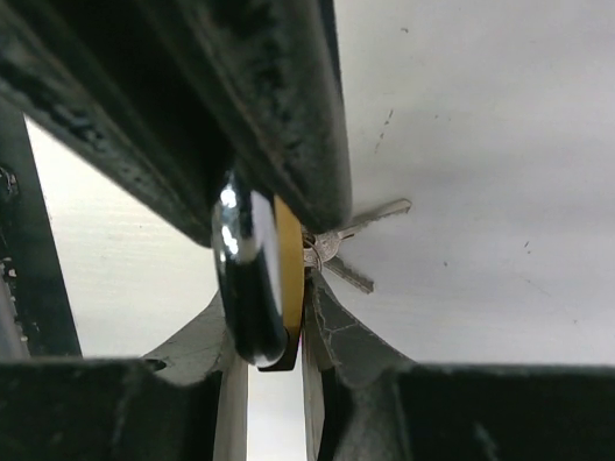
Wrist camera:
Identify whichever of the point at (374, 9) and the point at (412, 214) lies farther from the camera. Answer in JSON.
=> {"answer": "point at (412, 214)"}
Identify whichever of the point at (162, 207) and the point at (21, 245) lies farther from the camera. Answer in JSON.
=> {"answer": "point at (21, 245)"}
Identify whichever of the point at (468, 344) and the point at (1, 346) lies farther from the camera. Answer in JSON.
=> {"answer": "point at (1, 346)"}
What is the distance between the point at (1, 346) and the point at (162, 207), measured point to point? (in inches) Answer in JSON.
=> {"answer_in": 8.7}
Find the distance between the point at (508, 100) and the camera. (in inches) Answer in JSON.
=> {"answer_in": 5.5}
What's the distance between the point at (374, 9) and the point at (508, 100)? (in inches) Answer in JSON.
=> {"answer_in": 1.9}
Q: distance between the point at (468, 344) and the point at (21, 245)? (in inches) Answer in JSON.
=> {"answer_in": 8.0}
